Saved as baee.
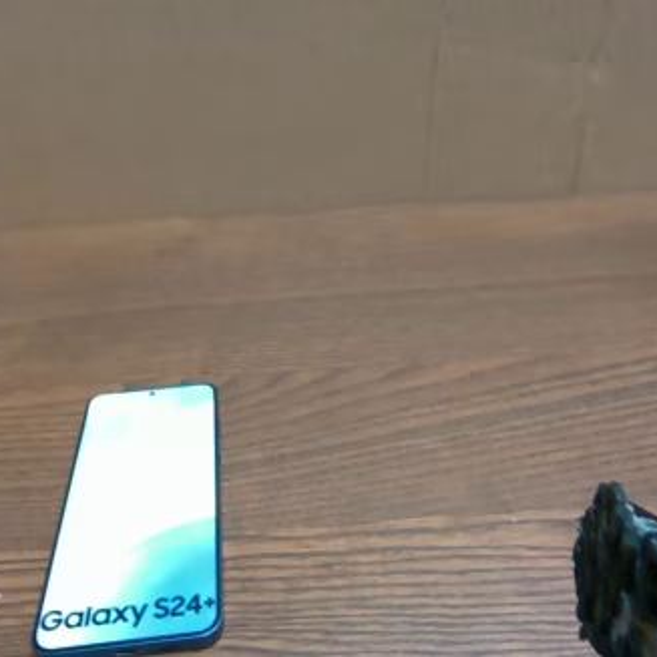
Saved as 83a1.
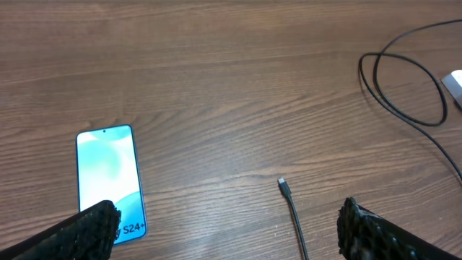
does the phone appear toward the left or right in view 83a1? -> Left
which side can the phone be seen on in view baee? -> Left
